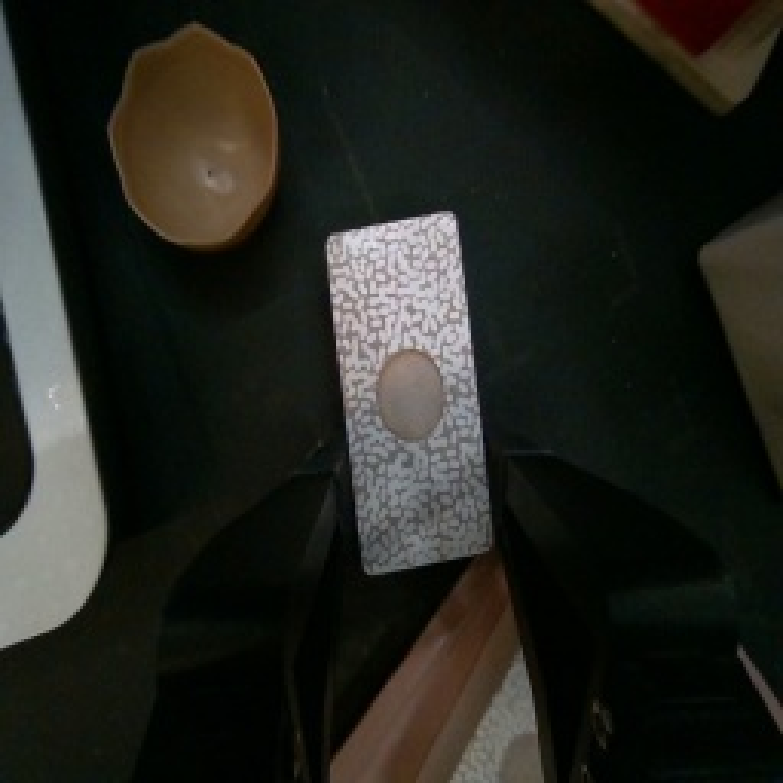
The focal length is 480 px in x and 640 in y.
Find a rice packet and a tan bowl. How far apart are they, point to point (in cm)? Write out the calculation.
Rice packet: at (408, 396), depth ~ 12.3 cm
Tan bowl: at (194, 139), depth ~ 13.8 cm
Offset in the image plane ~ 8.3 cm
Depth offset = 13.8 - 12.3 = 1.5 cm
Straight-line distance = sqrt(offset in the image plane**2 + depth offset**2) = sqrt(8.3**2 + 1.5**2) = 8.4 cm
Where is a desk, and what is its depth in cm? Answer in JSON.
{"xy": [582, 279], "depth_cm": 15.6}
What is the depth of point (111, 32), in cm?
14.9
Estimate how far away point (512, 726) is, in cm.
13.1
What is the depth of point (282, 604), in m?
0.072
